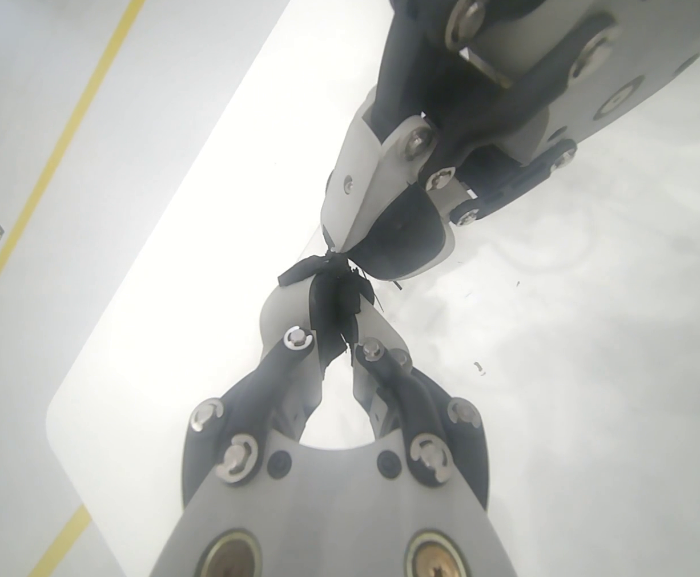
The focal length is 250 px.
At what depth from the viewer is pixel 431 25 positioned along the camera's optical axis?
46 mm

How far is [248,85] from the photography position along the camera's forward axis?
0.288 m

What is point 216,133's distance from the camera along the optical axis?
299 millimetres

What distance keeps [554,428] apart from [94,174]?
205.2cm

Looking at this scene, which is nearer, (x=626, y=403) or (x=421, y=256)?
(x=421, y=256)

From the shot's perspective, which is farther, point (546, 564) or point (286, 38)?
point (286, 38)

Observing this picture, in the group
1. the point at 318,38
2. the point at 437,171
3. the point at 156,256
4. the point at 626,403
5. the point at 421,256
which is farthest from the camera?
the point at 156,256

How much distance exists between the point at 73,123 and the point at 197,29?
923 mm

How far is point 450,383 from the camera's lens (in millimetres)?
226

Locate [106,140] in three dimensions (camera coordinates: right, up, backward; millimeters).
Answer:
(-1313, 798, -1298)

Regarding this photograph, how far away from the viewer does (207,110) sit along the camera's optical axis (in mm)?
1140

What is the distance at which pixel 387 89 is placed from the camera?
2.27 inches

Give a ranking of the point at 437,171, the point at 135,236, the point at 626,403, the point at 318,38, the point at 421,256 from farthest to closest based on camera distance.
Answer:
the point at 135,236 → the point at 318,38 → the point at 626,403 → the point at 421,256 → the point at 437,171

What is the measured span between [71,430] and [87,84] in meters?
1.976

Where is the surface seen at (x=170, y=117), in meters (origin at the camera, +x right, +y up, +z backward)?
(-0.882, 0.838, -1.192)

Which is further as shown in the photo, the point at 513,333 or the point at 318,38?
the point at 318,38

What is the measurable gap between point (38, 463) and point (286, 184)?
2245 millimetres

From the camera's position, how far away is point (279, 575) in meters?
0.045

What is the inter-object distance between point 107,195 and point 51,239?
0.509 meters

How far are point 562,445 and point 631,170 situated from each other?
215mm

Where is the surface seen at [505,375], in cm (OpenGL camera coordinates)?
(12.7, -7.1, -21.6)

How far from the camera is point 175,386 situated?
0.996 ft

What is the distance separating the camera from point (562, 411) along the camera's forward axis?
20.5 cm
